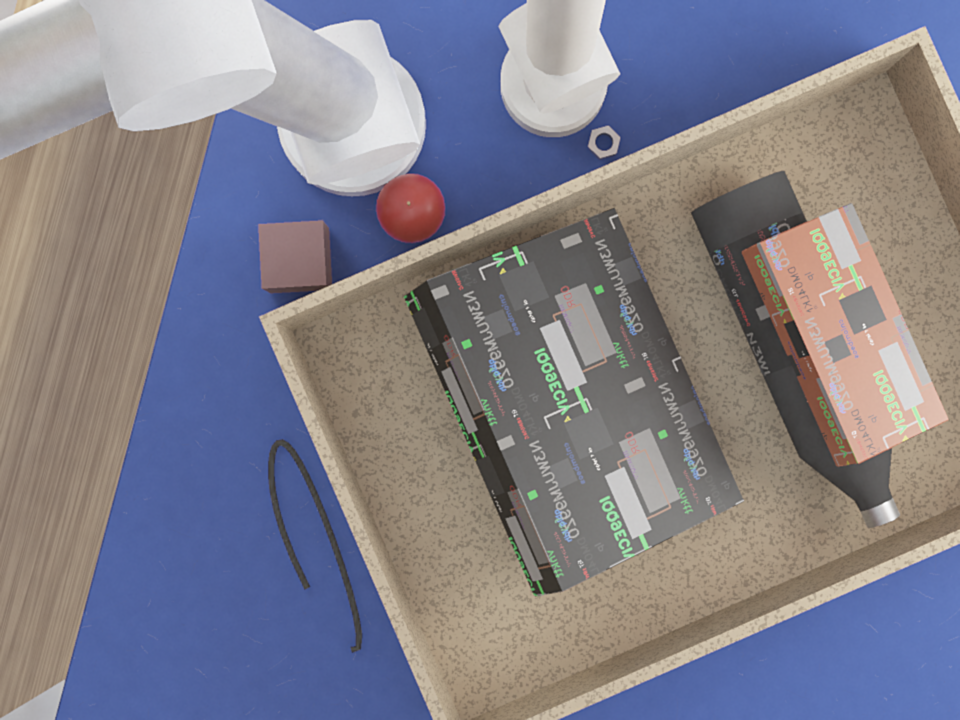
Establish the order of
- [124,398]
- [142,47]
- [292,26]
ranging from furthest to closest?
[124,398] > [292,26] > [142,47]

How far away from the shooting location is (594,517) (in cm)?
139.3

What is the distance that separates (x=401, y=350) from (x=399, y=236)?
105 mm

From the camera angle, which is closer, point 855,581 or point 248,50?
point 248,50

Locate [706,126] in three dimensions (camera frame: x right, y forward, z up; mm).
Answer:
(187, 1396, 193)

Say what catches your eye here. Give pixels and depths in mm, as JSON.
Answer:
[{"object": "block", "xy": [295, 256], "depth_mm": 1459}]

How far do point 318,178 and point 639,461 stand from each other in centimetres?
35.8

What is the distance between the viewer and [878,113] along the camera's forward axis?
1.512 meters

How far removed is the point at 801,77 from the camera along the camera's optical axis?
1.517 m

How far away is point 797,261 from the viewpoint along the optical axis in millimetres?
1376

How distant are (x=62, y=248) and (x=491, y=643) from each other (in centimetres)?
58.0

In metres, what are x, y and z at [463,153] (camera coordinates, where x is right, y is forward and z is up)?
(-0.015, 1.517, 0.185)

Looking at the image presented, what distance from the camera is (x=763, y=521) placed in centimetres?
150.0

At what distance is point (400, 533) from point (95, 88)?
61.4cm

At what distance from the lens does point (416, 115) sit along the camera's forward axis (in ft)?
4.867

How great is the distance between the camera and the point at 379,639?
4.930ft

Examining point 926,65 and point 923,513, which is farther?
point 923,513

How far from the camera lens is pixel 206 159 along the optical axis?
1.519 metres
